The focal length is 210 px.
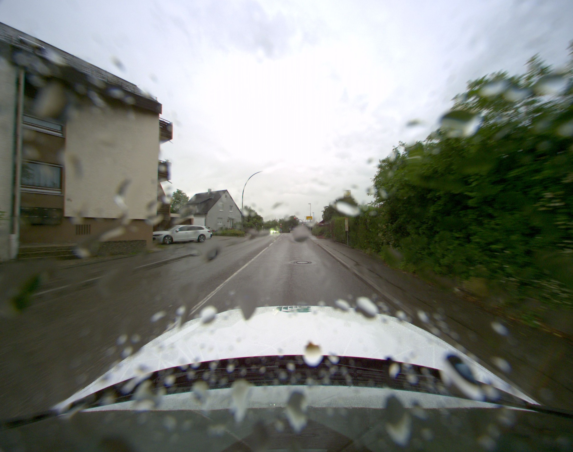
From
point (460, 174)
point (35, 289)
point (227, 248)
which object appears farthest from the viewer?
point (227, 248)

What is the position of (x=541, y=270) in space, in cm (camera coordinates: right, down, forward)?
(359, 65, 307)

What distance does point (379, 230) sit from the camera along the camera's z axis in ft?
29.3

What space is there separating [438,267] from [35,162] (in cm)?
1579

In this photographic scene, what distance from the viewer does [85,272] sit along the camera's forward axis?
22.2 ft

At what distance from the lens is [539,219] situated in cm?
308

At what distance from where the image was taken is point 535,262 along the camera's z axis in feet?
10.4

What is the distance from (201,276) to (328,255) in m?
6.45

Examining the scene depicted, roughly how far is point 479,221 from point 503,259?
0.72m

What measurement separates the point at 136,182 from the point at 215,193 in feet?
106

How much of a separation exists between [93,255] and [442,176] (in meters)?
13.2

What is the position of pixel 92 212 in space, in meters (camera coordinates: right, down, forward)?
(-9.96, -0.61, 10.81)

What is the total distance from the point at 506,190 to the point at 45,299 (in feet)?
30.8

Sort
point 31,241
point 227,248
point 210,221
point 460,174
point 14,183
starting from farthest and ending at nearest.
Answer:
1. point 210,221
2. point 227,248
3. point 31,241
4. point 14,183
5. point 460,174

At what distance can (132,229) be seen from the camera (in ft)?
40.4

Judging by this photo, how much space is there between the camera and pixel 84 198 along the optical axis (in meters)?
10.6

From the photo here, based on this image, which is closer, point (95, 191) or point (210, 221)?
point (95, 191)

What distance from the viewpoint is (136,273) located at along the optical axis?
726cm

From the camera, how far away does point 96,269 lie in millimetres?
7324

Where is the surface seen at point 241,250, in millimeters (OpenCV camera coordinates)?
(-3232, 1674, 14055)

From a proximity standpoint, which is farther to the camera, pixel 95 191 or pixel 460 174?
pixel 95 191

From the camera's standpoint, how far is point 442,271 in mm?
4982

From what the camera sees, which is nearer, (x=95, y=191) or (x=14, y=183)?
(x=14, y=183)
